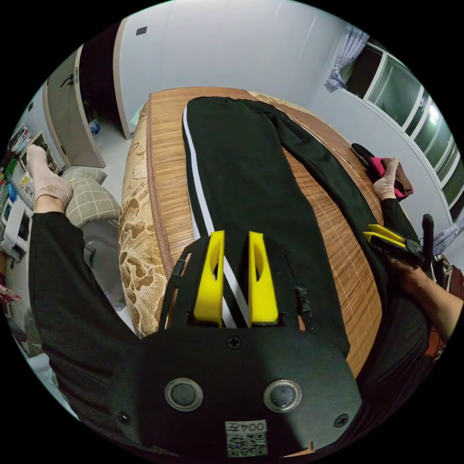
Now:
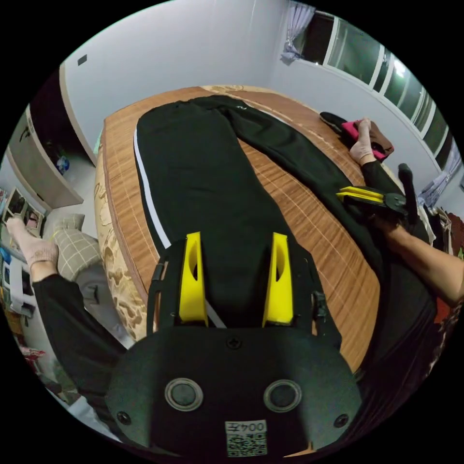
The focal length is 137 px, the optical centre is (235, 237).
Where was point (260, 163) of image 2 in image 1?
[297, 170]
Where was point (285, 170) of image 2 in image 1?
[318, 183]
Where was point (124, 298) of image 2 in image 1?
[137, 254]
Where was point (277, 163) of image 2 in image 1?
[312, 175]
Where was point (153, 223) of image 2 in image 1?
[195, 188]
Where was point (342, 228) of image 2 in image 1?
[359, 246]
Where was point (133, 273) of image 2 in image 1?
[159, 229]
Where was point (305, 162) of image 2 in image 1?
[335, 181]
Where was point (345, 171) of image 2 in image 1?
[367, 200]
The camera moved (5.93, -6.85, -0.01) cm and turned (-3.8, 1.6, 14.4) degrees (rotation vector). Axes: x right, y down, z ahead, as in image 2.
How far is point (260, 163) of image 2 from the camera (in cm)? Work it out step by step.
Same point in image 1: (297, 170)
Lens distortion: too large to triangulate
Depth by eye ≈ 41.8 cm
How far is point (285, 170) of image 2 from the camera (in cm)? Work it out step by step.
Same point in image 1: (318, 183)
Lens distortion: too large to triangulate
Depth by eye ≈ 42.2 cm
